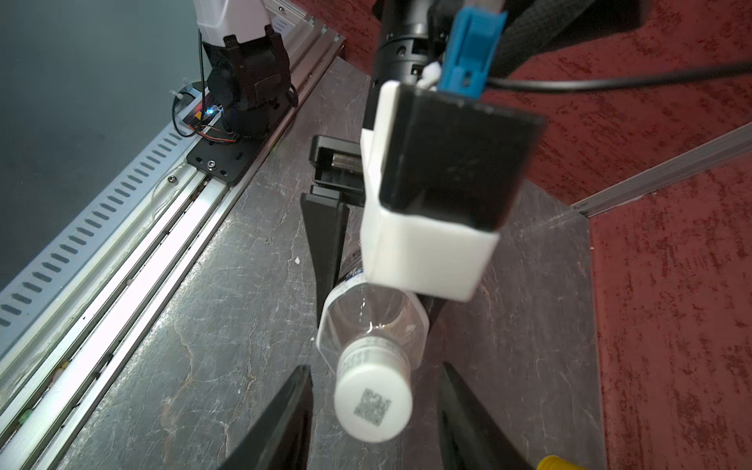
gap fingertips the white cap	0.006 m
